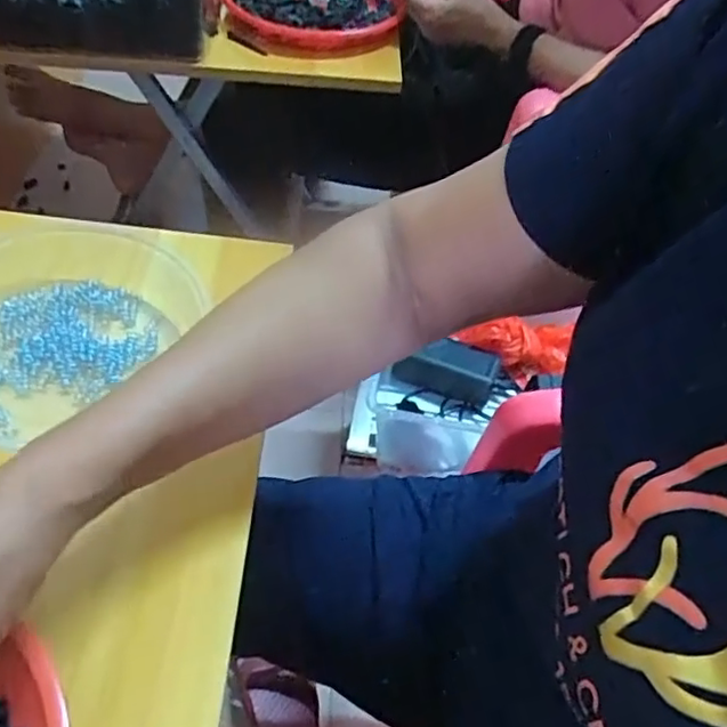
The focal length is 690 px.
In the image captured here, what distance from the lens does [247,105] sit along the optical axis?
101.4cm

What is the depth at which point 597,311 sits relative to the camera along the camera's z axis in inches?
11.22

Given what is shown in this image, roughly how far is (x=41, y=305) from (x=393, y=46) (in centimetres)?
55.5

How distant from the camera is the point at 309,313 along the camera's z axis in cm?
34.6

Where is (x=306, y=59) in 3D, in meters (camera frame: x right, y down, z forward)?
(-0.067, -0.350, 0.799)

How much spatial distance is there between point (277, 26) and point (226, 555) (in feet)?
2.213

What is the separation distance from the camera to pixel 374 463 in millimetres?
817

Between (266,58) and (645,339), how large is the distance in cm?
68.7

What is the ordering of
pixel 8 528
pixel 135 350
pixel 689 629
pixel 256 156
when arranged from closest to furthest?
pixel 689 629 < pixel 8 528 < pixel 135 350 < pixel 256 156

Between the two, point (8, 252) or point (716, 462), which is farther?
point (8, 252)

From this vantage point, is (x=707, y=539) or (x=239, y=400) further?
(x=239, y=400)

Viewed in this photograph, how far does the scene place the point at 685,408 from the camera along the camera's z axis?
235 millimetres

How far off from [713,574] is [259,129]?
1005 mm

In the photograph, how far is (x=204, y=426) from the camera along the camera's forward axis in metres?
0.324

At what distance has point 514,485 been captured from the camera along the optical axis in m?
0.538

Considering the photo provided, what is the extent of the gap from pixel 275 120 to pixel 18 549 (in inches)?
36.03

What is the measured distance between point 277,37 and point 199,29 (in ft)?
0.304

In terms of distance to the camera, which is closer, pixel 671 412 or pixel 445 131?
pixel 671 412

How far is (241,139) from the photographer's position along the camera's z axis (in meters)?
1.095

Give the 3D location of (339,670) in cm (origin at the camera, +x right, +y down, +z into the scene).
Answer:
(-1.8, 22.4, 49.7)

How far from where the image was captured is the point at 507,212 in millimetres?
329

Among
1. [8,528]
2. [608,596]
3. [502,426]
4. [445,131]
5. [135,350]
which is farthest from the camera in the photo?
[445,131]

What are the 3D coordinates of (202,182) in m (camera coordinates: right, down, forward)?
(-0.281, -0.316, 1.194)
